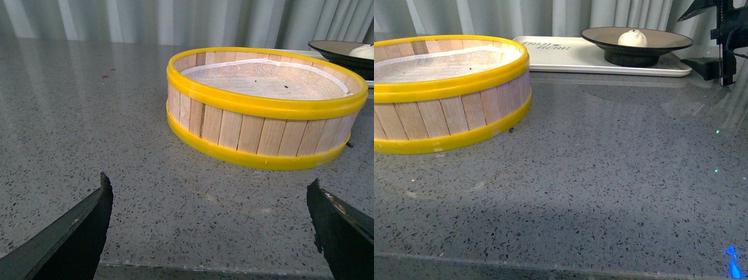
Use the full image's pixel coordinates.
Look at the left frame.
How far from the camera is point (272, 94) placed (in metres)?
0.308

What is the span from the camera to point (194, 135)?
234 mm

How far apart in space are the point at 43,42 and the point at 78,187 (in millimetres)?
702

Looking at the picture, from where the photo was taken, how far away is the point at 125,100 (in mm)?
340

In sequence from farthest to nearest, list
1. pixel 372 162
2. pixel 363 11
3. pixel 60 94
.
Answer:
pixel 363 11 > pixel 60 94 > pixel 372 162

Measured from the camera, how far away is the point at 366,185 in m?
0.204

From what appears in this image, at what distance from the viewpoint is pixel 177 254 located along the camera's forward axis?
0.142 metres

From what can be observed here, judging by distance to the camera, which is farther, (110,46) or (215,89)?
(110,46)

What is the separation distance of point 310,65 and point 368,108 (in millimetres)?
123

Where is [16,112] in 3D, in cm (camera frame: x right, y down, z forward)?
(-21.9, -4.0, 29.7)

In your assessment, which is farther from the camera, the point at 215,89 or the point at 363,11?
the point at 363,11

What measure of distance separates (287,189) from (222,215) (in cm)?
6.6

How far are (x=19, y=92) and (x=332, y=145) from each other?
421 mm

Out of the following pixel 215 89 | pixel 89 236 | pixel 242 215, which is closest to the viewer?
pixel 89 236

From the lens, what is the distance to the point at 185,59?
0.317 m

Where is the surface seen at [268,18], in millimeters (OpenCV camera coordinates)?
(237, -362, 670)

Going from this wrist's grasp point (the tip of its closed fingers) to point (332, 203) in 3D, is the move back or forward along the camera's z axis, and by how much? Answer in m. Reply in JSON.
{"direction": "back", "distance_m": 0.018}

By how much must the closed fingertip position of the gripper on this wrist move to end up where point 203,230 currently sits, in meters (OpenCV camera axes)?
(0.003, 0.037, 0.056)

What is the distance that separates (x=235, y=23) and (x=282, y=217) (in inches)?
26.28

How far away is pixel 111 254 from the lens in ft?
0.463

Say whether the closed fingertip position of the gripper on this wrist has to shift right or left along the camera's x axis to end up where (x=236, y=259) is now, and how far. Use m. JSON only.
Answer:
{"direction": "right", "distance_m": 0.021}

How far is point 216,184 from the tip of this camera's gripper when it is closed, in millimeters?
98

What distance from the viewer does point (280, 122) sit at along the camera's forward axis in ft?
0.626

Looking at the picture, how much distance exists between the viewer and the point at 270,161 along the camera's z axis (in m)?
0.210

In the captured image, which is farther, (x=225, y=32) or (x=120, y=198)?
(x=225, y=32)

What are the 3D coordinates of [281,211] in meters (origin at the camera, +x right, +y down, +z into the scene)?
(0.071, 0.051, 0.174)

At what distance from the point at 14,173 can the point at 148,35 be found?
0.640 meters
